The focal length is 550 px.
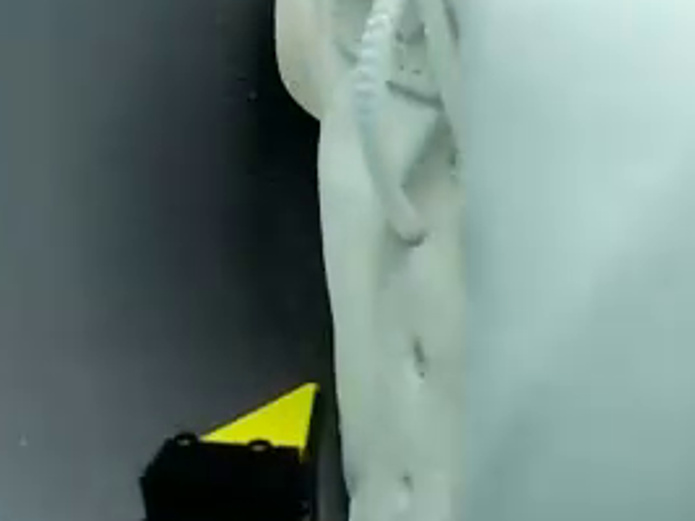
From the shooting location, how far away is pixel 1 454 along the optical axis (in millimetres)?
161

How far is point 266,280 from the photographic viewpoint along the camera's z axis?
0.514 ft

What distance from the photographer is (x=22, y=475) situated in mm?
163

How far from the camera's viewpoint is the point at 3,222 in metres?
0.149

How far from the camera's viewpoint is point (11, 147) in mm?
145

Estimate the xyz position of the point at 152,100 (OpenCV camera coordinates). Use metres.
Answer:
(-0.057, -0.045, 0.146)

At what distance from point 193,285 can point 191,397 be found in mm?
36

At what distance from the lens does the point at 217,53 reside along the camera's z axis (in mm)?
145

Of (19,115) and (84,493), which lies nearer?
(19,115)

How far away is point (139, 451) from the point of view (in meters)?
0.164

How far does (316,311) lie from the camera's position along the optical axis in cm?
15.9

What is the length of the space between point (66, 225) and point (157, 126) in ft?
0.138

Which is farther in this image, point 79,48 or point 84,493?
point 84,493

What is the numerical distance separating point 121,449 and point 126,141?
3.89 inches

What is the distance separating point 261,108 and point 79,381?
0.341ft

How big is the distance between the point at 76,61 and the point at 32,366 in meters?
0.098

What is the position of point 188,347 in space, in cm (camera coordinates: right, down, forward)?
(-4.7, 2.7, 15.9)

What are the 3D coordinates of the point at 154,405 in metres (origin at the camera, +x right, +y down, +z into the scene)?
(-0.060, 0.047, 0.161)

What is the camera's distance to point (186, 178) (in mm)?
150
